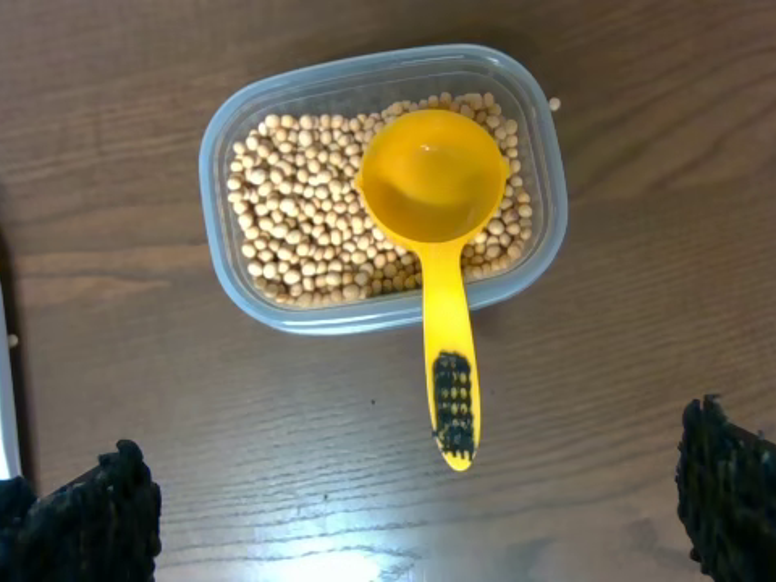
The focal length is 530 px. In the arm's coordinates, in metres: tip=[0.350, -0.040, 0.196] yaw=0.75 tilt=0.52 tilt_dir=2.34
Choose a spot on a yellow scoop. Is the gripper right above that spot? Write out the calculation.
Yellow scoop: pixel (434, 168)
Spot straight below the gripper: (402, 383)
Error right in the image ≈ 0.015 m
Error up in the image ≈ 0.105 m
Image right, in the arm's axes = (cos(yaw), sin(yaw)) = (cos(0.75), sin(0.75)) = (0.732, 0.682)
Image up, in the arm's axes = (-sin(yaw), cos(yaw)) = (-0.682, 0.732)
Move = error right * image right + error up * image up = 0.015 * (0.732, 0.682) + 0.105 * (-0.682, 0.732) = (-0.061, 0.087) m
Goal = tip + move = (0.350, -0.040) + (-0.061, 0.087) = (0.289, 0.047) m
Distance to move = sqrt((-0.061)^2 + 0.087^2) = 0.106 m
Lined up (within 0.02 m)? 0.106 >= 0.02, so no
